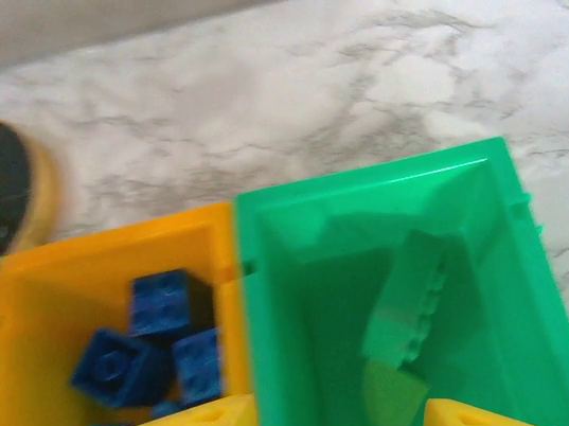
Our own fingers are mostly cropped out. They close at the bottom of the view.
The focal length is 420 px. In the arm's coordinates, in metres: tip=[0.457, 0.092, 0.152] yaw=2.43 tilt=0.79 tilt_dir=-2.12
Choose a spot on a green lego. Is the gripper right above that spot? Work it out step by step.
Green lego: pixel (408, 291)
Spot straight below the gripper: (379, 413)
Gap right in the picture ~ 0.016 m
Gap up in the picture ~ 0.052 m
Picture right, in the arm's axes = (cos(yaw), sin(yaw)) = (cos(2.43), sin(2.43)) = (-0.757, 0.653)
Picture up, in the arm's axes = (-sin(yaw), cos(yaw)) = (-0.653, -0.757)
Move = gap right * picture right + gap up * picture up = 0.016 * (-0.757, 0.653) + 0.052 * (-0.653, -0.757) = (-0.046, -0.029) m
Target = tip + move = (0.457, 0.092) + (-0.046, -0.029) = (0.411, 0.063) m
Length of the move = sqrt((-0.046)**2 + (-0.029)**2) = 0.054 m
Lined up (within 0.02 m)? 0.054 >= 0.02, so no
